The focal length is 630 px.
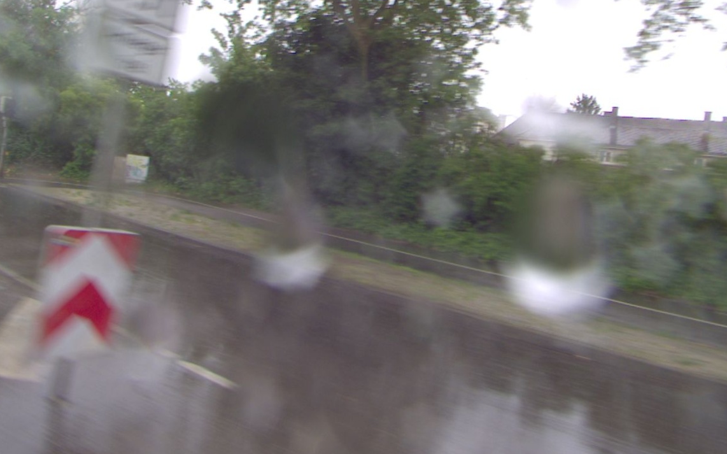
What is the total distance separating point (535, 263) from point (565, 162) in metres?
2.59

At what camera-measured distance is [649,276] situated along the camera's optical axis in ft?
39.8

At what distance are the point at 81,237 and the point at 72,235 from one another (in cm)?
5

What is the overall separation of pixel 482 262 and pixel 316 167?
8.00 metres

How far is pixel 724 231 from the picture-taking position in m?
11.9

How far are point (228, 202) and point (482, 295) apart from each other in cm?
1554

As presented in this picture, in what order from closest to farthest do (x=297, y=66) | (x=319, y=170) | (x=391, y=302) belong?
(x=391, y=302)
(x=297, y=66)
(x=319, y=170)

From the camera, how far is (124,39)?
11.6ft

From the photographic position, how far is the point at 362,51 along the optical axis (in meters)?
19.0

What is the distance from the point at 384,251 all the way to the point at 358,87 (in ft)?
16.7

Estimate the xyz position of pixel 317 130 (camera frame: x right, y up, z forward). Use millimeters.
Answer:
(-1315, 2673, 17833)

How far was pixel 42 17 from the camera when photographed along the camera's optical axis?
340 centimetres

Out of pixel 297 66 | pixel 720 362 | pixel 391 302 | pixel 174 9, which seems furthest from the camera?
pixel 297 66

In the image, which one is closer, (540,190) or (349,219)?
(540,190)

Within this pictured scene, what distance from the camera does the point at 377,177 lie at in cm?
1811

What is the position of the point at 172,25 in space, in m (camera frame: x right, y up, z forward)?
(-1.17, 1.18, 3.76)

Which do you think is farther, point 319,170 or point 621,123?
point 621,123

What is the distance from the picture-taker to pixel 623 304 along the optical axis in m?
10.6

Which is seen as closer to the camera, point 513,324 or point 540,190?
point 513,324

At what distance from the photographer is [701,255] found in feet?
38.9

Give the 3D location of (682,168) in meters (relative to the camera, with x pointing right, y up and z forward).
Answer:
(6.10, 1.08, 11.98)

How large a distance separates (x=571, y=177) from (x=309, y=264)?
6.89m

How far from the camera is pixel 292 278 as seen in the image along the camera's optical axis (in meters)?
10.6
